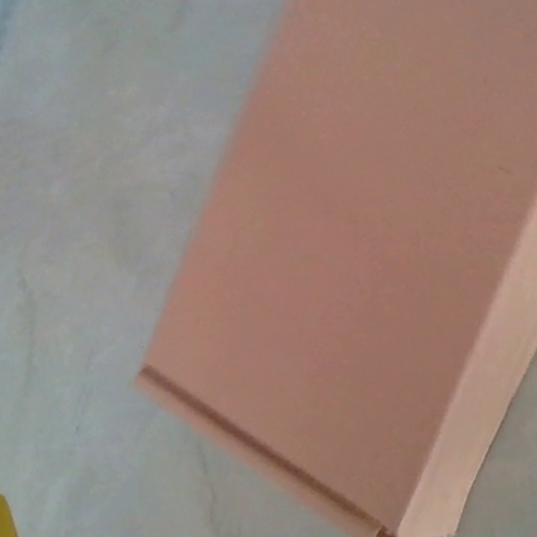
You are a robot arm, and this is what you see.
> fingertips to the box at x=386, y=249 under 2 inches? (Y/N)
N
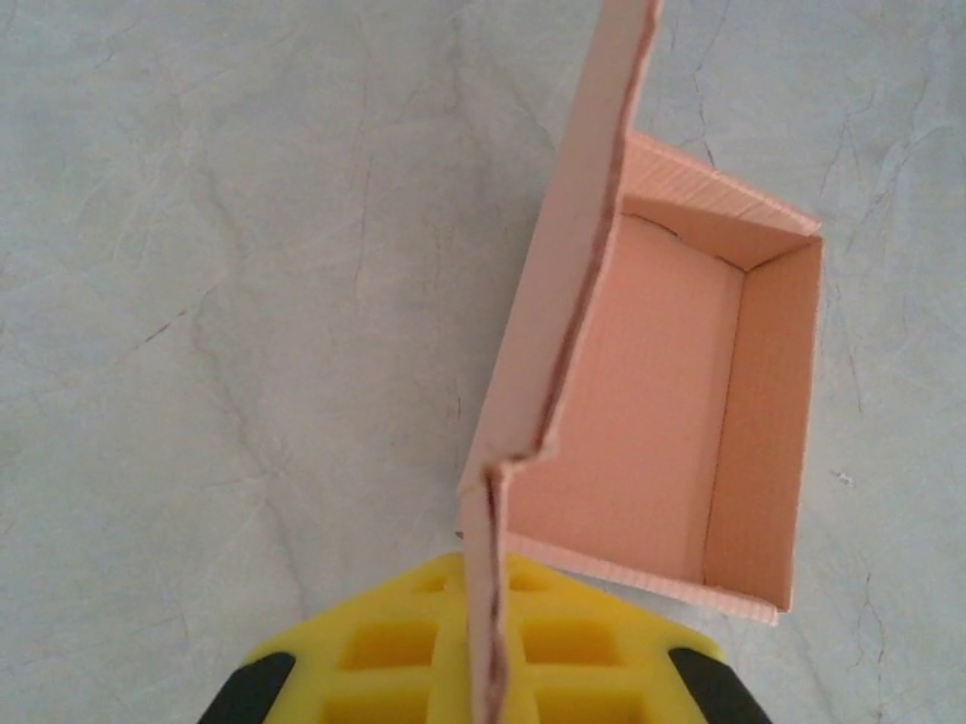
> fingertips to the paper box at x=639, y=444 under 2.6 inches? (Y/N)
N
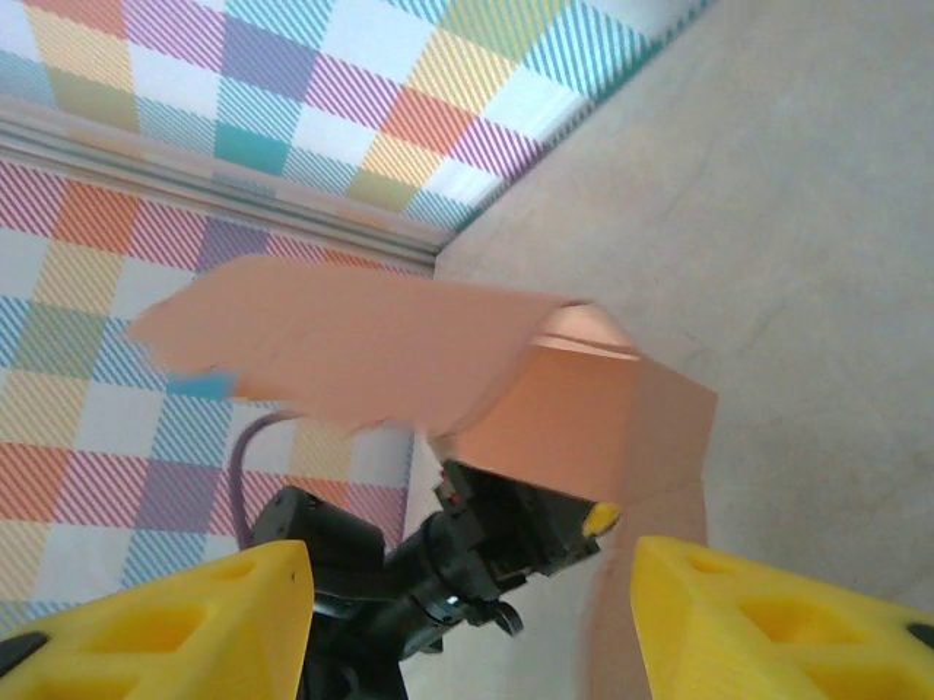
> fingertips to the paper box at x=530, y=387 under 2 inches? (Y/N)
N
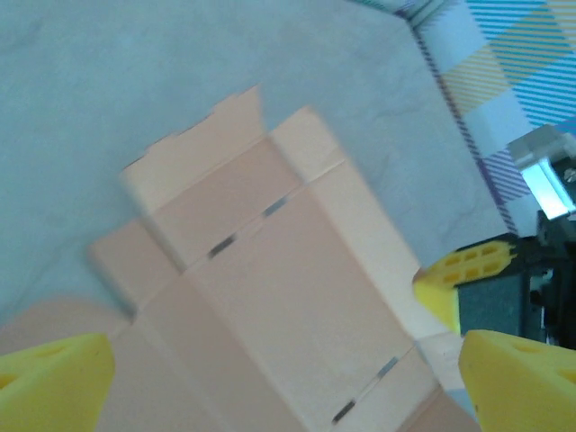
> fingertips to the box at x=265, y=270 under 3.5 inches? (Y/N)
N
